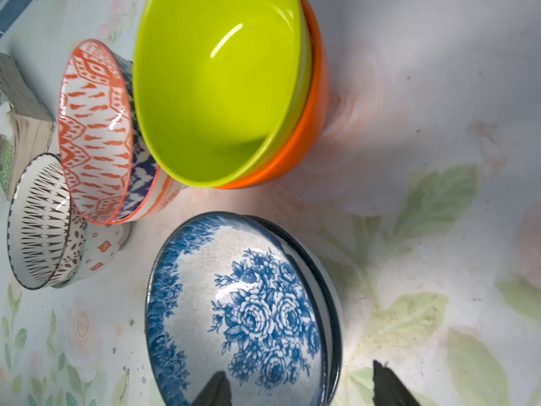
Are the camera and the spot at pixel x=4, y=135 more than 70cm apart? -> nope
How far is the spot at pixel x=72, y=22 from me, looking through this camera? Tell me briefly. -> Depth: 41.2cm.
quick check: the spot at pixel x=452, y=142 or the spot at pixel x=323, y=167 closer to cam? Tell me briefly. -> The spot at pixel x=452, y=142.
Looking at this photo, what's the depth of the spot at pixel x=262, y=13? Tell me briefly. -> Depth: 16.1cm.
